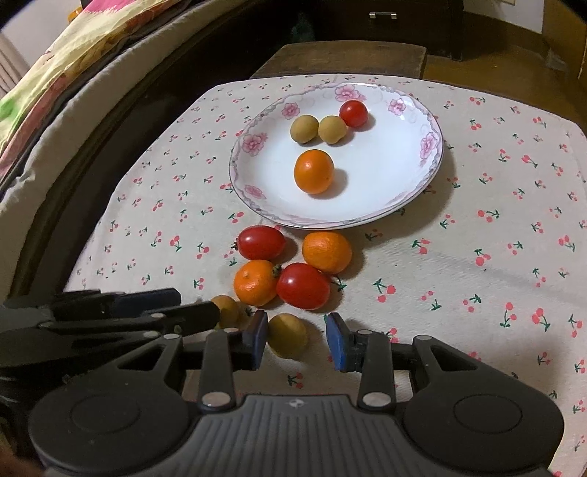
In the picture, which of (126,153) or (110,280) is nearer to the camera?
(110,280)

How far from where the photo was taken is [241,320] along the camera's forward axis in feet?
0.656

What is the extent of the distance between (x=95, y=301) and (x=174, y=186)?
0.185 m

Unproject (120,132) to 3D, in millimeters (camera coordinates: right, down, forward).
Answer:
(-274, -192, 330)

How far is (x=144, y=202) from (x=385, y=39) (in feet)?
3.123

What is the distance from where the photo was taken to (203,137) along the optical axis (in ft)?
1.073

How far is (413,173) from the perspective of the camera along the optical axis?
0.193 meters

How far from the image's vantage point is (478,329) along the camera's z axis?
0.148 metres

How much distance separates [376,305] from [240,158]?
174 mm

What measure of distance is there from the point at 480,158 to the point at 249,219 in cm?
22.3

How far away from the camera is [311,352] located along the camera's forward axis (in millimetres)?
177

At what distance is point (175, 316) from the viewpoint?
0.148 m

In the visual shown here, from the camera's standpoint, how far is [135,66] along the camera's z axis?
12.26 inches

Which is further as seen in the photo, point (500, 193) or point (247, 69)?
point (247, 69)

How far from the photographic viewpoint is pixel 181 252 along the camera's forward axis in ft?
0.811

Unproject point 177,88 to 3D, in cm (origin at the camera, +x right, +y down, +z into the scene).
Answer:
(-22.0, -31.0, 40.6)

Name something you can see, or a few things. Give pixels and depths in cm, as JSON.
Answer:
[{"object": "longan", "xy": [287, 335], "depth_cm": 15.3}, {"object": "wooden stool", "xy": [349, 59], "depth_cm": 34.3}, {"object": "flowered white plate", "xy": [253, 143], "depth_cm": 25.2}]

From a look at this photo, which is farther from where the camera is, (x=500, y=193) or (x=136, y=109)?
(x=136, y=109)
